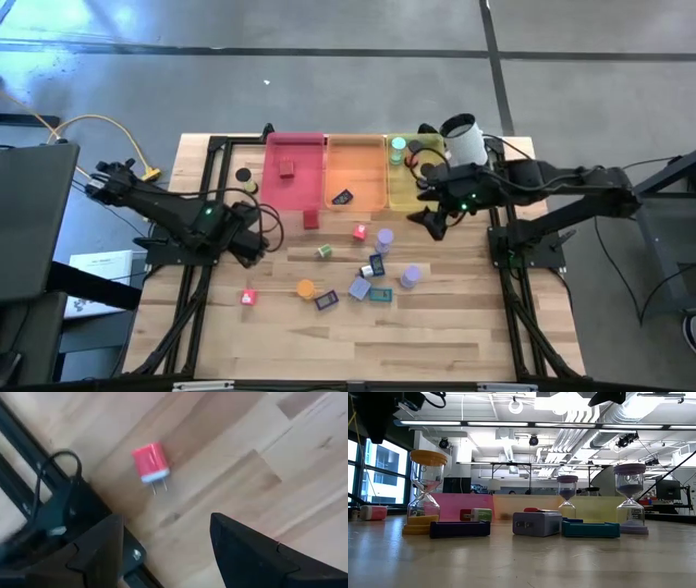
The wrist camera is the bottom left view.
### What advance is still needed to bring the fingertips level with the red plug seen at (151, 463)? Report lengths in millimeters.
Around 132 mm

